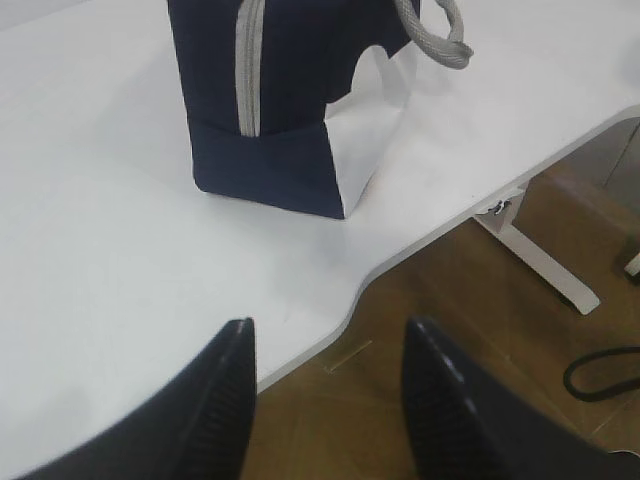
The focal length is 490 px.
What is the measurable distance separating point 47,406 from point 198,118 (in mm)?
226

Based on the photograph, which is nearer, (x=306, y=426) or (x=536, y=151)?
(x=536, y=151)

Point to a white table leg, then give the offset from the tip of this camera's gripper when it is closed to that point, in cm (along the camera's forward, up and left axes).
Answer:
[540,255], offset (112.7, -5.0, -55.1)

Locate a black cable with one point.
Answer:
(568,375)

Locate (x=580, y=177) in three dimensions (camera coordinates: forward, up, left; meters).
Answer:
(1.411, 0.130, -0.739)

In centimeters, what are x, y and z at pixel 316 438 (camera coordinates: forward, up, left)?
(98.9, -43.0, 0.8)

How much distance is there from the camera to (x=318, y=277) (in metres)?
0.387

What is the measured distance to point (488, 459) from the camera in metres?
0.065

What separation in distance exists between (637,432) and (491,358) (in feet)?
0.991

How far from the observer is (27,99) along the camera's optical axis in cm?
54.4

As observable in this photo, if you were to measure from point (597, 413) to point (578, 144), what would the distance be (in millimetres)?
789

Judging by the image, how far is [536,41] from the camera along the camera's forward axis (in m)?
0.566

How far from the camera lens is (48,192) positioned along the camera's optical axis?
0.457 m

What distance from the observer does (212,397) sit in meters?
0.082

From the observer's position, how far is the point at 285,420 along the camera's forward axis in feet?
3.322

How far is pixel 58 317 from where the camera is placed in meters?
0.377

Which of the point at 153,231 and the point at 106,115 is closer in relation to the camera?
the point at 153,231

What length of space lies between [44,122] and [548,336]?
1.080m

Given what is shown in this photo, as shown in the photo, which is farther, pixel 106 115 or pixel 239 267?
pixel 106 115
